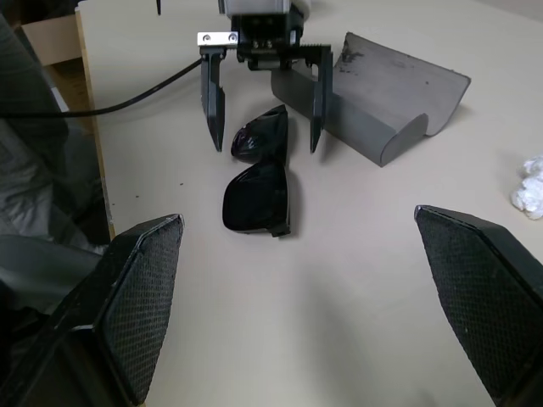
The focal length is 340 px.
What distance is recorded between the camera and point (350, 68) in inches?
14.22

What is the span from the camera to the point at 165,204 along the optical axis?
26.2cm

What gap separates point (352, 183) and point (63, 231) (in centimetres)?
83.6

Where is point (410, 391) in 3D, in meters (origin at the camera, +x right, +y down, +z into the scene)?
(0.068, 0.091, 0.159)

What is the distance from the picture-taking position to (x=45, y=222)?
771 mm

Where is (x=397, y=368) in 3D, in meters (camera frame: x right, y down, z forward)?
(0.066, 0.085, 0.168)

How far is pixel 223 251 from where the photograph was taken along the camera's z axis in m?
0.23

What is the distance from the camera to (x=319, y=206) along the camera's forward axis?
25.1cm

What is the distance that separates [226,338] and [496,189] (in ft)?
0.74

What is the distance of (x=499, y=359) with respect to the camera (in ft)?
0.21

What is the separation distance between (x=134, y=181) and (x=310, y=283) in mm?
173

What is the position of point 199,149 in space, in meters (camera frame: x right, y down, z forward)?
(-0.062, -0.047, 0.305)

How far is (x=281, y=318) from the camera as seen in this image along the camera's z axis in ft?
0.64

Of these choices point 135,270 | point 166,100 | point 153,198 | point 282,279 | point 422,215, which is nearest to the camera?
point 135,270

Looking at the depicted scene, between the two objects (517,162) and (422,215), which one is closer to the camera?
(422,215)

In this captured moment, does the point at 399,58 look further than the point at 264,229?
Yes

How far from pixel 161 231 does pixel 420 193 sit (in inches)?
8.77

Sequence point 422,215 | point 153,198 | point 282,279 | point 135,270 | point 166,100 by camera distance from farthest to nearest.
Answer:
1. point 166,100
2. point 153,198
3. point 282,279
4. point 422,215
5. point 135,270

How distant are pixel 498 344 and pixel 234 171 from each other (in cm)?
23.5

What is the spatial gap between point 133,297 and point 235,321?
139 millimetres

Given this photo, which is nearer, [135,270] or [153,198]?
[135,270]

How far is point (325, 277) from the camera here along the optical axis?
21.0 cm

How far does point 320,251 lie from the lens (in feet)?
0.73
